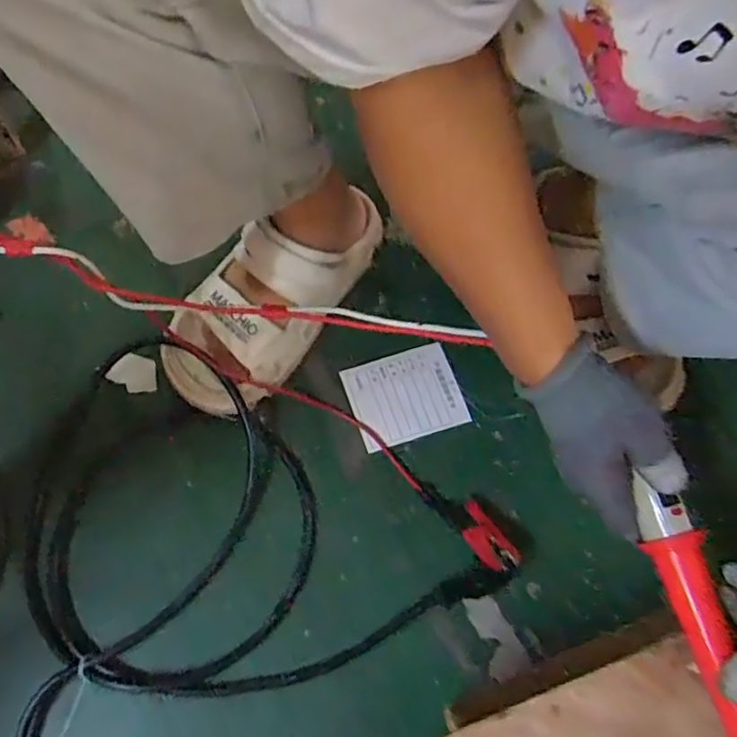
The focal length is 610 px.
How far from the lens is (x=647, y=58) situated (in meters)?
0.24

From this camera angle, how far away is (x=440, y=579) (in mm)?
559

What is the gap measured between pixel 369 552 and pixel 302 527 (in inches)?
2.59

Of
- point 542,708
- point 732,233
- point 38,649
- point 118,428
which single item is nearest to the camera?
point 732,233

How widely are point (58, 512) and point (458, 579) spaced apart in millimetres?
382

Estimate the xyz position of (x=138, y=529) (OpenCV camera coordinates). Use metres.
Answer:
(-0.219, 0.153, 0.558)

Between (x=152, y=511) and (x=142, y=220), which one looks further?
(x=152, y=511)

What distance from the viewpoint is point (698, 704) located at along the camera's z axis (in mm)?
404

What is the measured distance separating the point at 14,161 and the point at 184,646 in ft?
1.79

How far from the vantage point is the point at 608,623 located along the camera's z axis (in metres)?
0.56

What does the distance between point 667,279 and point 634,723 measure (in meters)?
0.30

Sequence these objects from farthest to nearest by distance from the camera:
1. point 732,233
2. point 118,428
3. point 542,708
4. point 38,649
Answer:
point 118,428 > point 38,649 > point 542,708 > point 732,233

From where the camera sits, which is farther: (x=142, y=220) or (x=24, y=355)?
(x=24, y=355)

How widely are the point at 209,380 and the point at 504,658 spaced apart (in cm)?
36.9

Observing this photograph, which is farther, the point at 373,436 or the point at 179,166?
the point at 373,436

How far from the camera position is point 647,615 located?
558mm

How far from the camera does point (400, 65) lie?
284mm

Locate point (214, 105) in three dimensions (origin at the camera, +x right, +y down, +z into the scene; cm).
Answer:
(-9.3, -15.7, 37.3)

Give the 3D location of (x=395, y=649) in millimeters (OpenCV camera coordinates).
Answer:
(26, 277, 592)

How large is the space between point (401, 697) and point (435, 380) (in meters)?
0.31

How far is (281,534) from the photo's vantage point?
0.56 meters

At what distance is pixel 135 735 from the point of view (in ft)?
1.60

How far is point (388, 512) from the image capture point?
1.904 ft
